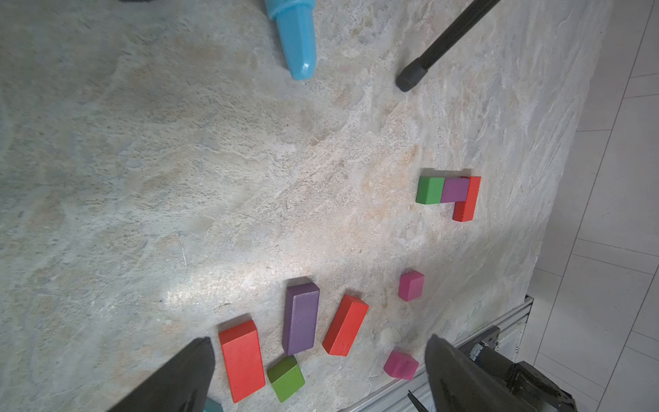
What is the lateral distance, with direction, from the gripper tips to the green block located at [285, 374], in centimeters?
Left 3.3 cm.
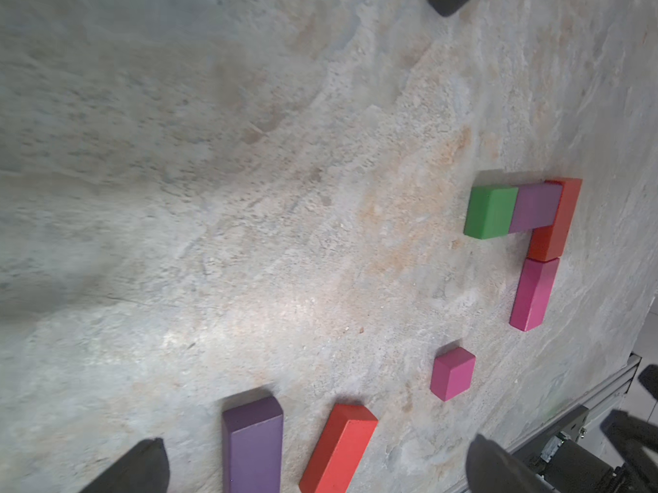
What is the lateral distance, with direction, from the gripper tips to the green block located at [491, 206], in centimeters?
Right 10.8 cm.
